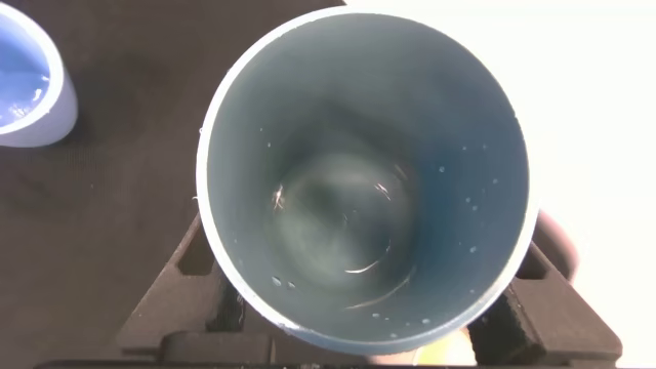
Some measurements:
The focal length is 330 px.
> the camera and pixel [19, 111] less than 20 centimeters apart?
no
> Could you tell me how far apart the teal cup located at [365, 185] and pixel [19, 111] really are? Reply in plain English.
The teal cup located at [365, 185] and pixel [19, 111] sit about 28.8 centimeters from each other.
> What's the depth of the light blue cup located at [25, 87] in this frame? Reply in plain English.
The light blue cup located at [25, 87] appears at a camera distance of 26.3 centimeters.
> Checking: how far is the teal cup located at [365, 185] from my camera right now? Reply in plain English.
The range from the camera to the teal cup located at [365, 185] is 15.9 centimeters.
